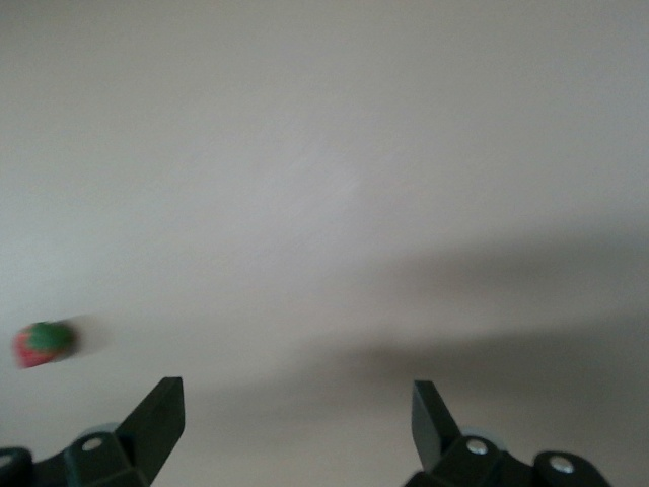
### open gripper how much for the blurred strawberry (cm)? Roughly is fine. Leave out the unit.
3

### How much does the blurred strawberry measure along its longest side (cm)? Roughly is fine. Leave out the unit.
5

